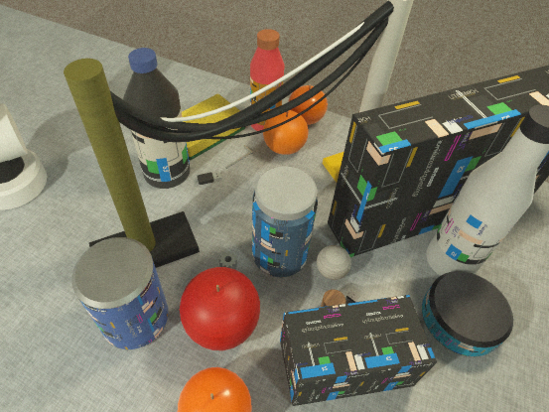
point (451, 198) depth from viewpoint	53 centimetres
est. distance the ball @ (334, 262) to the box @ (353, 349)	12 centimetres
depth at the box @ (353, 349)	41 centimetres
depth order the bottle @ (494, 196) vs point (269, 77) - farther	point (269, 77)
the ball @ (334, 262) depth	50 centimetres
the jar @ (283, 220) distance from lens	44 centimetres
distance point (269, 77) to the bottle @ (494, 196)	32 centimetres
